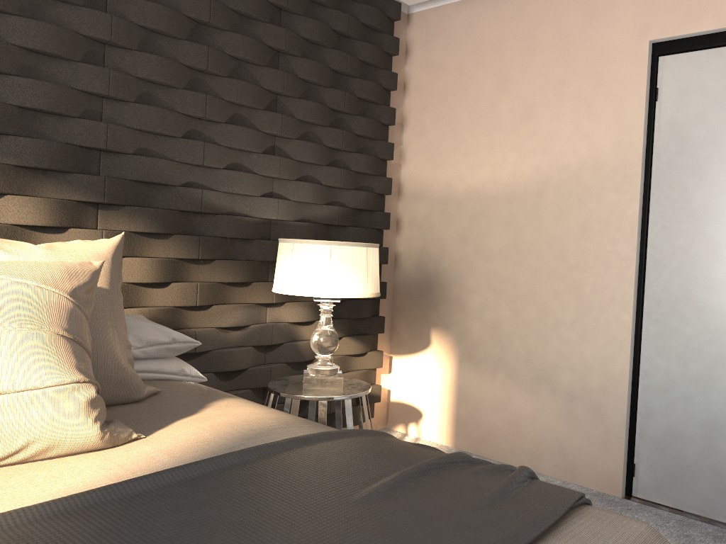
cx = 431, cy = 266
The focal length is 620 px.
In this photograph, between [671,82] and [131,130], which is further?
[671,82]

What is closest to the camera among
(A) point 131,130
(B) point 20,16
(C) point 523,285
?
(B) point 20,16

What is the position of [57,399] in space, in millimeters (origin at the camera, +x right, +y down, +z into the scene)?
(-739, 265, 1231)

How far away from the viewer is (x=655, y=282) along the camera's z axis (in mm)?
2842

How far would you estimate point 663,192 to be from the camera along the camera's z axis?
2.82 meters

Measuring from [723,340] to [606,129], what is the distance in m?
1.09

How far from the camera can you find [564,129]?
10.1 feet

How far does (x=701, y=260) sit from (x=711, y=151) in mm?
474

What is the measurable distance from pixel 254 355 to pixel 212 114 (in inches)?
43.4

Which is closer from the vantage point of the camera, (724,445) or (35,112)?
(35,112)

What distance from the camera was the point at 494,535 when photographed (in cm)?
104

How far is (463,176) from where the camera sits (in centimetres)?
346

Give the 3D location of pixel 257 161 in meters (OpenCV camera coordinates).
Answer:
(-0.80, -0.48, 2.87)

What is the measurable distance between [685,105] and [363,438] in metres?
2.13

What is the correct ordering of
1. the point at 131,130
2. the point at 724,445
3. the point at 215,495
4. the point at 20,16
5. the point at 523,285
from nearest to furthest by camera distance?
the point at 215,495 → the point at 20,16 → the point at 131,130 → the point at 724,445 → the point at 523,285

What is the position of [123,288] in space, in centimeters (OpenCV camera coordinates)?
(-119, 9, 241)

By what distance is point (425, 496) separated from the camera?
3.80 feet

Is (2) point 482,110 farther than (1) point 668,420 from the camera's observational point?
Yes

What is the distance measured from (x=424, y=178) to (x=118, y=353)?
2244mm

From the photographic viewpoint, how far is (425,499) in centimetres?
115

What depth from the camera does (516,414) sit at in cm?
322

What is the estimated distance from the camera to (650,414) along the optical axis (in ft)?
9.33

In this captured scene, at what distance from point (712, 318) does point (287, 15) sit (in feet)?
7.83
